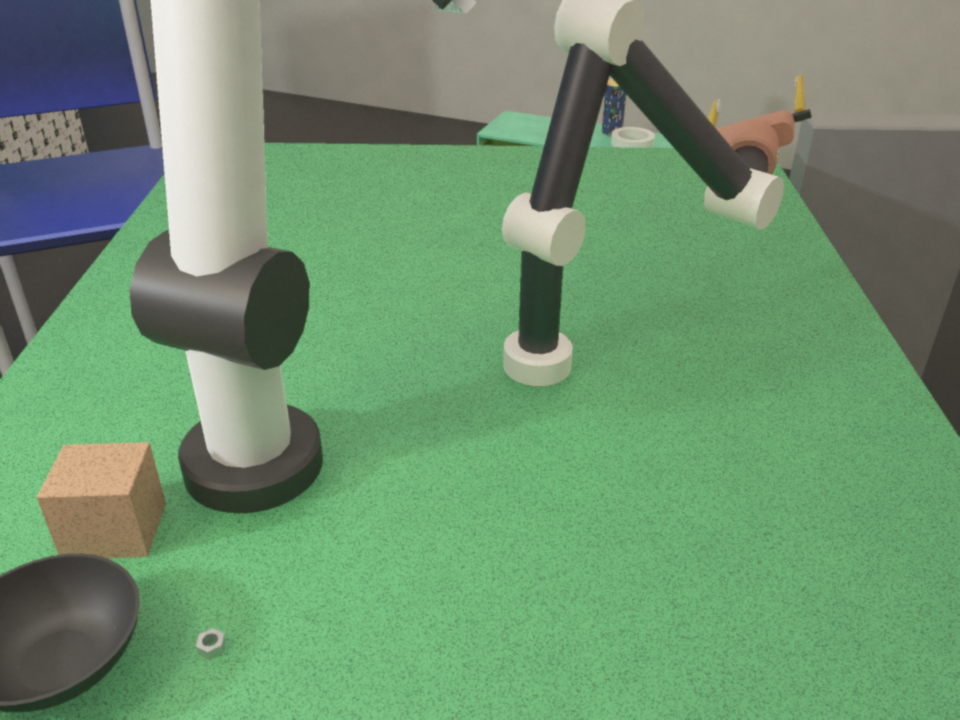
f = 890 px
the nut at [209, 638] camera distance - 27.2in
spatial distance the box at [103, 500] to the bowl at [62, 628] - 4.0in
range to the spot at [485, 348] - 40.8in
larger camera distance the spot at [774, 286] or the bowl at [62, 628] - the spot at [774, 286]
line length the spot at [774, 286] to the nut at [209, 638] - 32.2in
